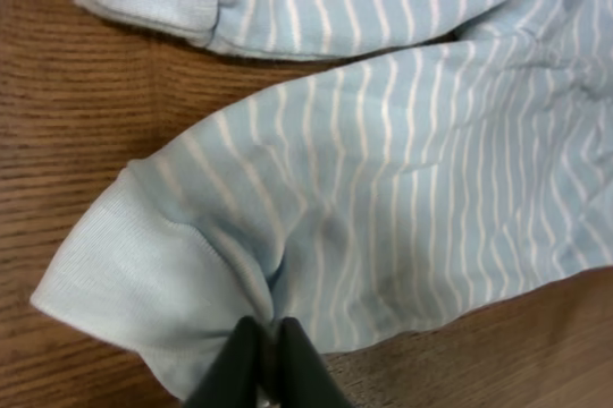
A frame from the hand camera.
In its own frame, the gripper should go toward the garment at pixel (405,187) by 49 mm to the right and 19 mm up.
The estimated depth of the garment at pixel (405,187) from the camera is 133 mm.
